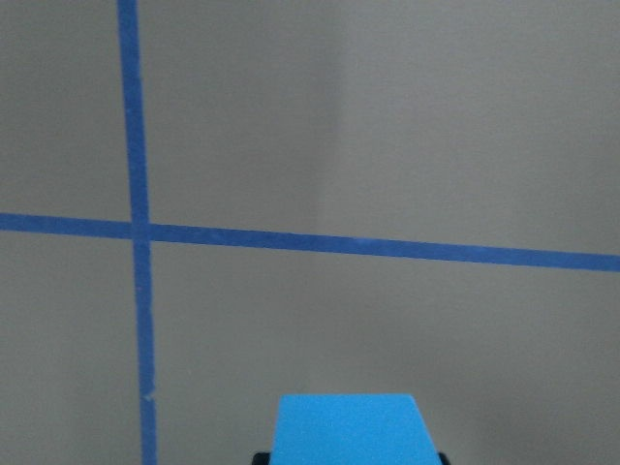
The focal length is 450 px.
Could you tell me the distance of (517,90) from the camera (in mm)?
234

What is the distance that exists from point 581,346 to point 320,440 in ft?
0.687

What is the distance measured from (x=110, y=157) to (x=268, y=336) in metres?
0.134

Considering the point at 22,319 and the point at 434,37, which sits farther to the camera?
the point at 22,319

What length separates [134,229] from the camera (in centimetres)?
25.0

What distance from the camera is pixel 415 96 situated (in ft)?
0.768

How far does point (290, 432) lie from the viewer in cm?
13.9

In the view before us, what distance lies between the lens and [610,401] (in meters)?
0.276

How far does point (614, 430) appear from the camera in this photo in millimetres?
280

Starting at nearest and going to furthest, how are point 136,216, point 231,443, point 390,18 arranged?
point 390,18, point 136,216, point 231,443

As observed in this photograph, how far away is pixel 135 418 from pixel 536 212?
0.882ft

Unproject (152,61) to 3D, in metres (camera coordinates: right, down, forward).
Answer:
(-0.081, -0.087, 0.230)

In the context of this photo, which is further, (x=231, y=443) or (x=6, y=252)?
(x=231, y=443)

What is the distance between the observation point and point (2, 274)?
256 millimetres

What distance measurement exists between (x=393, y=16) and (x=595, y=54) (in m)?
0.107

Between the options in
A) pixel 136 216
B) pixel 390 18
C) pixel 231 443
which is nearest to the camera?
pixel 390 18

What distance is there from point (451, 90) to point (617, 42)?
0.290ft

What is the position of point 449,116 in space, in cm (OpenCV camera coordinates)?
(7.4, -6.1, 23.7)

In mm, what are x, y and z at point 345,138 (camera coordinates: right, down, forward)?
(19, -50, 239)

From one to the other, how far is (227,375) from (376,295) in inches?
4.04

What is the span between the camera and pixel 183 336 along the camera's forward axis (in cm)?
26.6

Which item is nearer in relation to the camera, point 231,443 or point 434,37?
point 434,37

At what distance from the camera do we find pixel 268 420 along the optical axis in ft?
0.915
